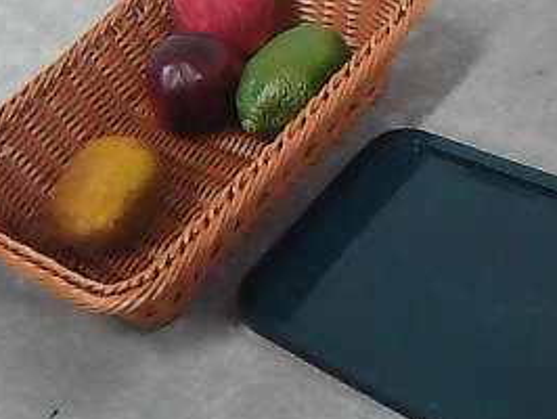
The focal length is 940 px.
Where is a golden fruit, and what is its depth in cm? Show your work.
Position in the image: (103, 187)
Opposite edges: (105, 137), (105, 250)
Apparent size = 250 - 137 = 113 px
Physical size ≈ 6.9 cm
Distance = focal length · physical size / apparent size = 940 · 6.9 / 113 = 57.4 cm
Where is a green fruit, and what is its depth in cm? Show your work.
Position in the image: (287, 74)
Opposite edges: (239, 121), (331, 29)
Apparent size = √((331 - 239)² + (121 - 29)²) = 130 px
Physical size ≈ 7.6 cm
Distance = focal length · physical size / apparent size = 940 · 7.6 / 130 = 55.0 cm
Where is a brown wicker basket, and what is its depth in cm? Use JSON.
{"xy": [28, 160], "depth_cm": 59.9}
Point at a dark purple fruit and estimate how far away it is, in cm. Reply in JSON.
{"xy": [189, 80], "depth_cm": 56.3}
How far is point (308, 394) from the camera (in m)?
0.470
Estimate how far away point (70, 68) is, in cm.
60.4
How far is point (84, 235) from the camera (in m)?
0.535
